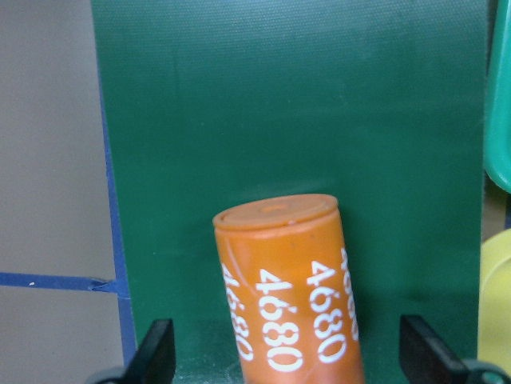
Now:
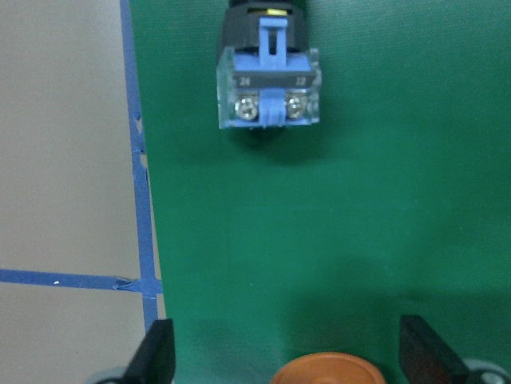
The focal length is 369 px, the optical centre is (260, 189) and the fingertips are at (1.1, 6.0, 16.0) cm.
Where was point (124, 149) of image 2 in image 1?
[97, 150]
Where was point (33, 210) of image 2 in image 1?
[7, 212]
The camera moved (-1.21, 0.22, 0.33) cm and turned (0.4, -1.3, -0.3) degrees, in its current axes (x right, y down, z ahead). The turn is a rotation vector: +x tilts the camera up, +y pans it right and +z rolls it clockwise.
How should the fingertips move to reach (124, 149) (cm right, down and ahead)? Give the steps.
Same point in image 1: (97, 150)
Lens distortion: small
With the camera's turn undone = (97, 150) rotated by (-0.4, 1.3, 0.3) degrees = (107, 152)
Disparity in x = 107 - 124 = -17 px
Pixels from centre = 107 - 260 = -153 px
Depth = (focal length * move right - pixels from centre * move ahead) / disparity = (369 * (-1.21) - (-153) * 0.33) / (-17) = (-446.49 - (-50.49)) / (-17) = -396 / (-17) = 23.3 cm
Right of the camera = (x - centre x) * depth / focal length = (124 - 260) * 23.3 / 369 = -8.6 cm
Down from the camera = (y - centre y) * depth / focal length = (149 - 189) * 23.3 / 369 = -2.5 cm
Offset = (right, down, depth) - fingertips = (-8.6, -2.5, 23.3) - (1.1, 6.0, 16.0) = (-9.7, -8.5, 7.3) cm
If I closed now, would that point be between the fingertips? no
